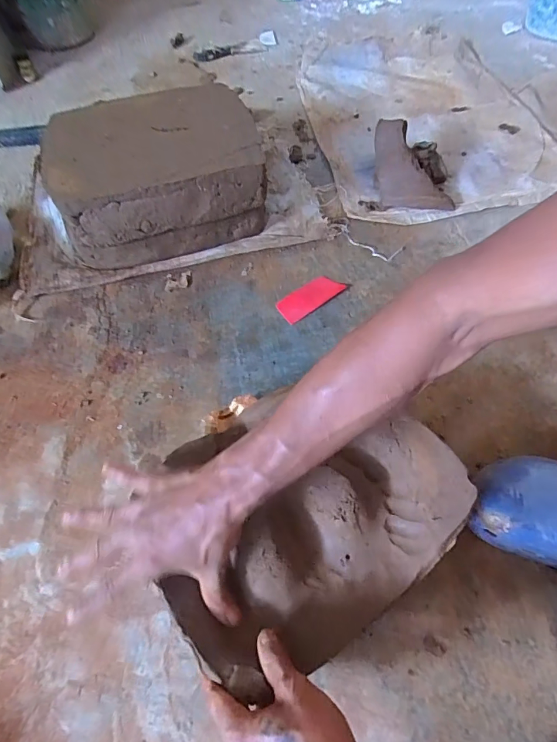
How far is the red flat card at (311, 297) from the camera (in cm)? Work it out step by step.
Endpoints: (286, 321), (344, 283)
True span ~ 10.9 cm
Span in the image = sqrt((344 - 286)**2 + (321 - 283)**2) = 69 px
Focal length ~ 410 px
Distance = focal length * true span / span in the image = 410 * 10.9 / 69 = 64.8 cm
